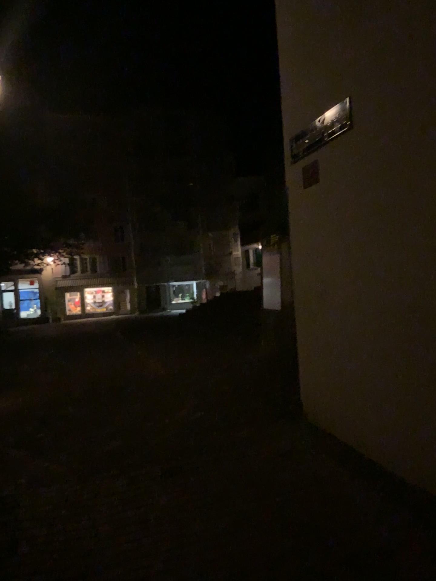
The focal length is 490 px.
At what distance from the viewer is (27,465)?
399cm

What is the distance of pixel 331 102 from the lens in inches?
134

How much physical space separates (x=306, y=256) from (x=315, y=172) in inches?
25.9

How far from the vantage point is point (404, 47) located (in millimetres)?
2658

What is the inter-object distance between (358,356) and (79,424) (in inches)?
120

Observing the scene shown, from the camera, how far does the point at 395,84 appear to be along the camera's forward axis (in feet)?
9.04

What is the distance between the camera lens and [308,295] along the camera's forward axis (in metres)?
3.90

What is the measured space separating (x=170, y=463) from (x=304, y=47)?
3408 millimetres

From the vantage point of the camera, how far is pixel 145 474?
3686mm

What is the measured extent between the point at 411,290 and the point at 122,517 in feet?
7.41

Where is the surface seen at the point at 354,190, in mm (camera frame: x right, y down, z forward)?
(910, -620, 3223)

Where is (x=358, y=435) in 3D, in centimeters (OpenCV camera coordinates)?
(98, 105, 337)

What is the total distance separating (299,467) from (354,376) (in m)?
0.80

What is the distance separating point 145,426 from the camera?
481cm

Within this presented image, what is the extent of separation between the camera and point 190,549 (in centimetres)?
269

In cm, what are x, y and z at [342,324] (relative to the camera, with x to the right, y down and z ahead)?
(90, 29, 348)

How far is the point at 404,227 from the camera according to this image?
279 centimetres
